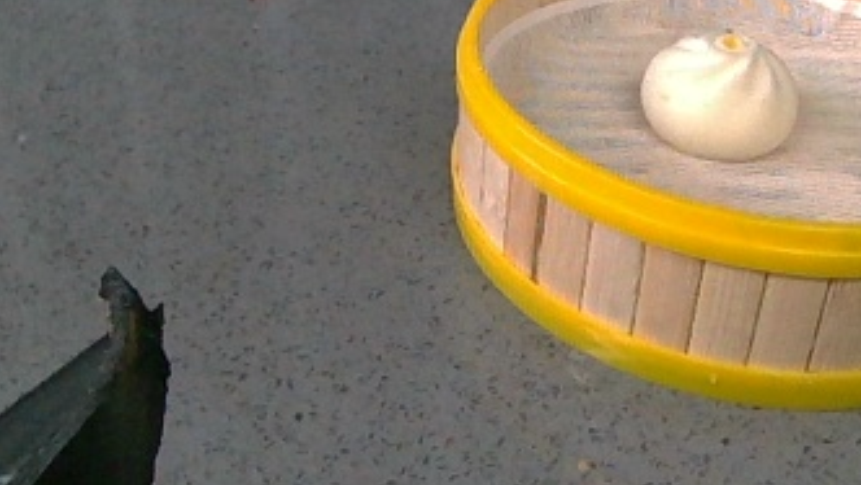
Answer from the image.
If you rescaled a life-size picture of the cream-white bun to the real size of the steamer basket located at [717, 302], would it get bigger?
Yes.
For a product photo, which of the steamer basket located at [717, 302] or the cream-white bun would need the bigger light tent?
The steamer basket.
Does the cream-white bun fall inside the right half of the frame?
Yes.
